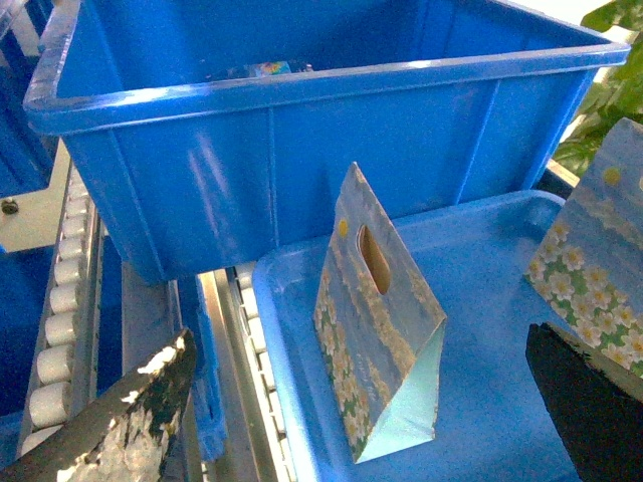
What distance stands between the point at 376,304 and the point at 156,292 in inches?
8.41

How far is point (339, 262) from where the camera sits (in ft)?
0.869

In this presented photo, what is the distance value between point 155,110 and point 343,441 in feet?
0.791

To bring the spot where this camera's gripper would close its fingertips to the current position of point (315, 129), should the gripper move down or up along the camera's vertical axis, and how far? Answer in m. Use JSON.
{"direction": "up", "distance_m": 0.108}

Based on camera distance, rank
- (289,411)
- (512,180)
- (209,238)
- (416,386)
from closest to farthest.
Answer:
(416,386)
(289,411)
(209,238)
(512,180)

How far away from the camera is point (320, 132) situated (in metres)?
0.292

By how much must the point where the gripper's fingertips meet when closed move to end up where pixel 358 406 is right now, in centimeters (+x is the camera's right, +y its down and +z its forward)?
(0.8, 7.5, 14.8)

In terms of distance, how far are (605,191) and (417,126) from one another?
5.68 inches

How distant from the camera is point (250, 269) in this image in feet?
1.184

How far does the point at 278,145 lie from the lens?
0.286 meters

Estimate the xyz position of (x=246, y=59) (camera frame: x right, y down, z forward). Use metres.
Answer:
(-0.116, -0.261, 0.555)

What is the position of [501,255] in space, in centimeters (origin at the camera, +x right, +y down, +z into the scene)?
(17.2, 0.7, 40.7)

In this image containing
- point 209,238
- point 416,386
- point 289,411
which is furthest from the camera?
point 209,238

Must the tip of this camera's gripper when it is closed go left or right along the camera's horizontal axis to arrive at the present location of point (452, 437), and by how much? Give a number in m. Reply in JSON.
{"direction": "right", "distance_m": 0.075}

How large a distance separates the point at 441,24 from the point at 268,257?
0.426 m

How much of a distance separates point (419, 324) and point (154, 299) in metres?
0.244

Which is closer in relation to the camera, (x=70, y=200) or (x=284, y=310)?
(x=284, y=310)

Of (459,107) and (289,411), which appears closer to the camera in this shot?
(289,411)

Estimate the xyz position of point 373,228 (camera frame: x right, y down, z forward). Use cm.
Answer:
(2.2, -1.1, 21.4)

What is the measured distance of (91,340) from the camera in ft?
1.173

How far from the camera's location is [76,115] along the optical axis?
224 mm

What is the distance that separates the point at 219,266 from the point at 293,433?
16.3cm

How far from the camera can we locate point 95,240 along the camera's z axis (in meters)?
0.442

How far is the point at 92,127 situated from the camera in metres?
0.230

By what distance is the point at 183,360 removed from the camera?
9.0 centimetres

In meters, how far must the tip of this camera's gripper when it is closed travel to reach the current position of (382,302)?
0.107
